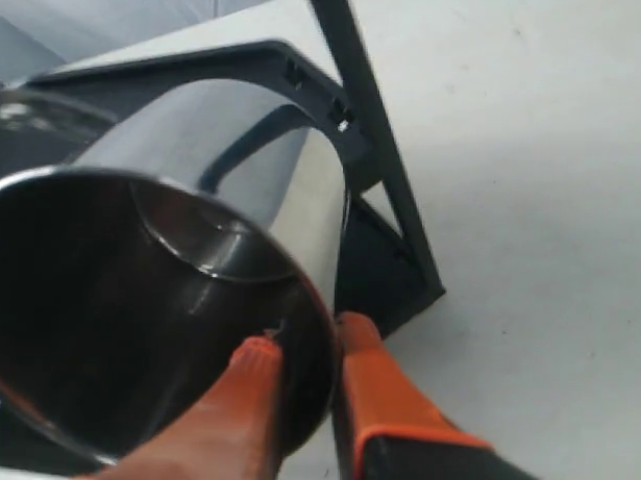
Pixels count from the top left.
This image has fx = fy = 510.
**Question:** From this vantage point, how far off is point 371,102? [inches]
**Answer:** 8.2 in

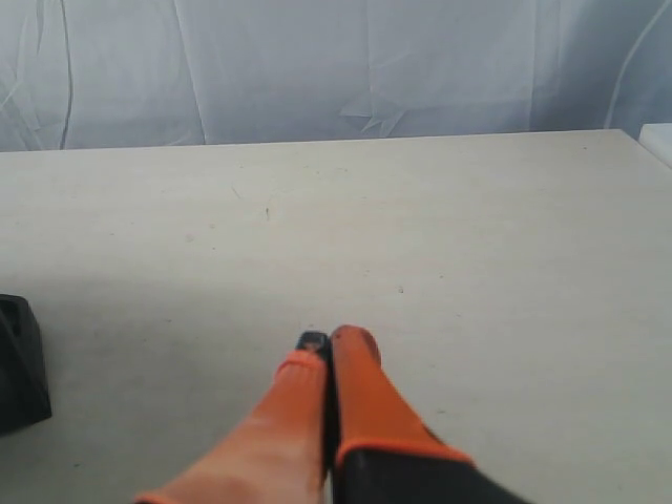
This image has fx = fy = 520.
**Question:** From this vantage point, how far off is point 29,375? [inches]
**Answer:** 12.7 in

